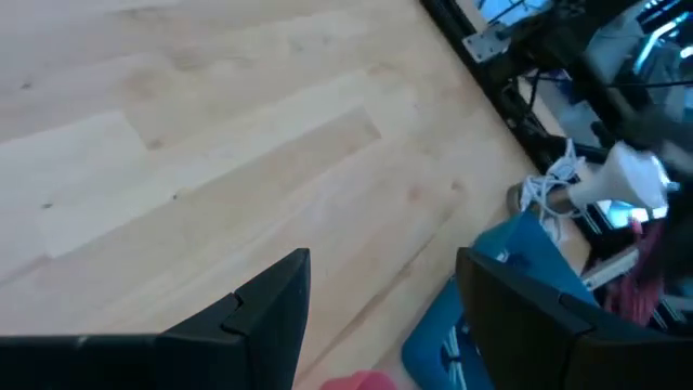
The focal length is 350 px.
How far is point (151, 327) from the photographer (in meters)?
0.263

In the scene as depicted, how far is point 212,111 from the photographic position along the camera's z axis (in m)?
0.350

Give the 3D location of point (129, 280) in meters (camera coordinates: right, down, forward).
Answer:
(-0.169, 0.062, 0.266)

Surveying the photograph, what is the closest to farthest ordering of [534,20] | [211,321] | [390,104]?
[211,321], [390,104], [534,20]

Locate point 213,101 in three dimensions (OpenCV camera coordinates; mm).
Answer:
(-138, -99, 355)

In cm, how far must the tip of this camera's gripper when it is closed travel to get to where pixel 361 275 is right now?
27.0

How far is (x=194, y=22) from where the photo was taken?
0.375 metres

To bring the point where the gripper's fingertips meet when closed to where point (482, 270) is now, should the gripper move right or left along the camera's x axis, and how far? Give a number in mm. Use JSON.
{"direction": "right", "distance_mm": 23}

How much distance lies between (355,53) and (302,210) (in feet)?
0.850

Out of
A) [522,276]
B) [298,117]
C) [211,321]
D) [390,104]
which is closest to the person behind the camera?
[211,321]

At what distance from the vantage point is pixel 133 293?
0.871 ft

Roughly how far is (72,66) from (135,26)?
0.247 feet

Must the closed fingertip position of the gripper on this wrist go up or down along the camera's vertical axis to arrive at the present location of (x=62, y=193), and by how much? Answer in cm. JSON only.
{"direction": "up", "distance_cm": 2.3}

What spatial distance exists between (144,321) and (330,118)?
0.931 ft

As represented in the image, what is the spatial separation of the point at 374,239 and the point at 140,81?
281mm

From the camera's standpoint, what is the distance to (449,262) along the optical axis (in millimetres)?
444

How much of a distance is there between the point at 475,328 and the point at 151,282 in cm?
26.4

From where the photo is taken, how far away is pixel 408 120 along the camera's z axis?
50.0 cm

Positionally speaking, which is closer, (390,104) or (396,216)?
(396,216)

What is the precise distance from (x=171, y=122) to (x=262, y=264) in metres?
0.157

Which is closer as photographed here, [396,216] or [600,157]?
[396,216]

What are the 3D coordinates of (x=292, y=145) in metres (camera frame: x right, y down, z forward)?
(-0.062, -0.058, 0.386)

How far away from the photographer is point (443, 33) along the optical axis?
2.085ft

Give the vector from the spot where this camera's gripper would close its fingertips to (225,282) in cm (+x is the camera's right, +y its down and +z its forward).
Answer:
(-11.7, 5.3, 19.2)

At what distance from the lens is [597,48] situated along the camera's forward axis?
0.834m

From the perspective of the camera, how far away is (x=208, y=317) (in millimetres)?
64

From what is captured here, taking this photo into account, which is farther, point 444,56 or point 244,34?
point 444,56
